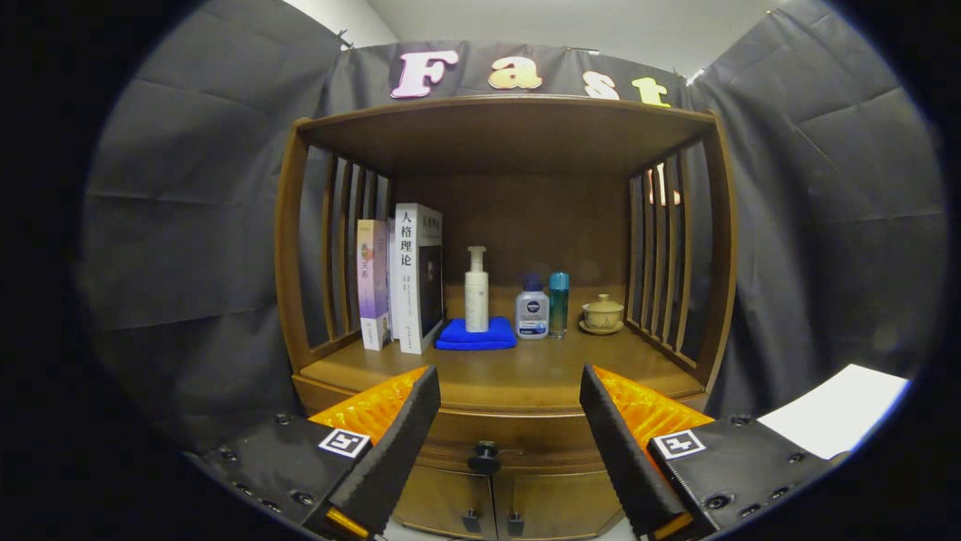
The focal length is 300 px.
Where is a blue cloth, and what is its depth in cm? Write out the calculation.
Pixel: (456, 339)
Endpoints: (439, 335), (513, 332)
Apparent size = √((513 - 439)² + (335 - 332)²) = 74 px
True size ≈ 12.5 cm
Depth = focal length × true size / apparent size = 300 × 12.5 / 74 = 50.7 cm
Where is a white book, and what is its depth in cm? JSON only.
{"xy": [416, 219], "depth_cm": 42.2}
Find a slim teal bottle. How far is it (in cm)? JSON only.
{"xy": [557, 284], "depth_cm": 52.6}
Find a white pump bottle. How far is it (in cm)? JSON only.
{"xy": [476, 278], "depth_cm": 52.4}
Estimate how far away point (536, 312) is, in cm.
51.9
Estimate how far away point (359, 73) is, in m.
0.937
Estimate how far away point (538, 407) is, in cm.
29.0
